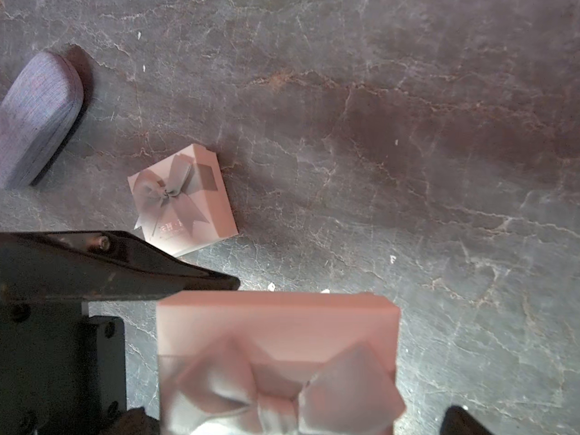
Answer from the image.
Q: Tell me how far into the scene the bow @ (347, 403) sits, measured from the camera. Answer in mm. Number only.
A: 83
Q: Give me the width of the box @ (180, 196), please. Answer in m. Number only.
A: 0.077
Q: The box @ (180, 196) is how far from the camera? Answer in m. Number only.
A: 0.249
